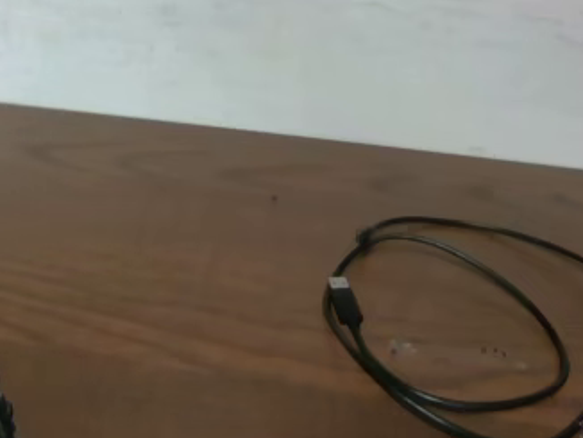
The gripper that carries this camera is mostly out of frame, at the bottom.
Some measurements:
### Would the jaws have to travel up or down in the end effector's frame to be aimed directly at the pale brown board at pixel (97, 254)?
Down.

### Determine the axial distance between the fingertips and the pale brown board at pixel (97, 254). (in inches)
11.5 in.

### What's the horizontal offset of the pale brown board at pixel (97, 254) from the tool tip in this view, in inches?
5.4 in to the left.

